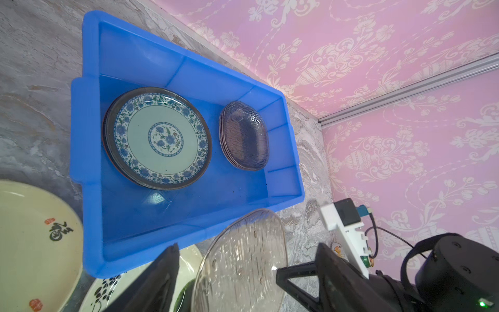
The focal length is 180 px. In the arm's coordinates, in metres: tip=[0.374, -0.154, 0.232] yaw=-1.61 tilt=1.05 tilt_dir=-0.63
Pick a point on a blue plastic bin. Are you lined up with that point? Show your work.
Blue plastic bin: at (137, 219)
Going straight down, the gripper lands at: (149, 237)
Offset right in the image ≈ 0.000 m
Offset up in the image ≈ 0.018 m
Image right, in the arm's axes = (cos(yaw), sin(yaw)) = (cos(-1.61), sin(-1.61)) = (-0.039, -0.999)
Image up, in the arm's axes = (-sin(yaw), cos(yaw)) = (0.999, -0.039)
Move = offset right × image right + offset up × image up = 0.000 × (-0.039, -0.999) + 0.018 × (0.999, -0.039) = (0.018, -0.001) m
New position = tip + move = (0.374, -0.154) + (0.018, -0.001) = (0.392, -0.155) m
Distance to move = √(0.018² + (-0.001)²) = 0.018 m
Lined up (within 0.02 m)? 0.018 < 0.02, so yes
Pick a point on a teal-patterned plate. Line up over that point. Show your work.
Teal-patterned plate: at (156, 138)
Going straight down, the gripper lands at: (149, 237)
Offset right in the image ≈ 0.000 m
Offset up in the image ≈ 0.126 m
Image right, in the arm's axes = (cos(yaw), sin(yaw)) = (cos(-1.61), sin(-1.61)) = (-0.039, -0.999)
Image up, in the arm's axes = (-sin(yaw), cos(yaw)) = (0.999, -0.039)
Move = offset right × image right + offset up × image up = 0.000 × (-0.039, -0.999) + 0.126 × (0.999, -0.039) = (0.126, -0.005) m
New position = tip + move = (0.374, -0.154) + (0.126, -0.005) = (0.500, -0.159) m
Distance to move = √(0.126² + (-0.005)²) = 0.126 m
Lined up before the move (within 0.02 m)? 0.126 ≥ 0.02, so no
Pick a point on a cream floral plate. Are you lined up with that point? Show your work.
Cream floral plate: at (40, 224)
Going straight down, the gripper lands at: (149, 237)
Offset right in the image ≈ -0.090 m
Offset up in the image ≈ 0.013 m
Image right, in the arm's axes = (cos(yaw), sin(yaw)) = (cos(-1.61), sin(-1.61)) = (-0.039, -0.999)
Image up, in the arm's axes = (-sin(yaw), cos(yaw)) = (0.999, -0.039)
Move = offset right × image right + offset up × image up = -0.090 × (-0.039, -0.999) + 0.013 × (0.999, -0.039) = (0.016, 0.089) m
New position = tip + move = (0.374, -0.154) + (0.016, 0.089) = (0.390, -0.065) m
Distance to move = √(0.016² + 0.089²) = 0.090 m
Lined up (within 0.02 m)? 0.090 ≥ 0.02, so no
